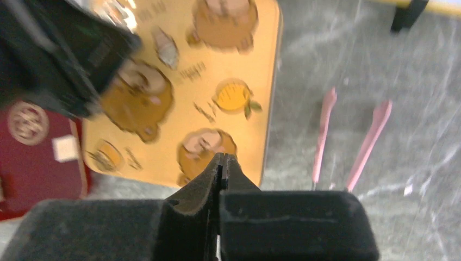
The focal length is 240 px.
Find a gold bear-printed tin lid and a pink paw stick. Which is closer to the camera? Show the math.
Gold bear-printed tin lid: at (186, 100), depth ≈ 21.6 cm
Pink paw stick: at (330, 97), depth ≈ 24.0 cm
Depths: 21.6 < 24.0
Closer to the camera: gold bear-printed tin lid
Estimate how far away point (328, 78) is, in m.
0.262
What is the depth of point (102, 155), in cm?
23.5
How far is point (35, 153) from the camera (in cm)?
30.9
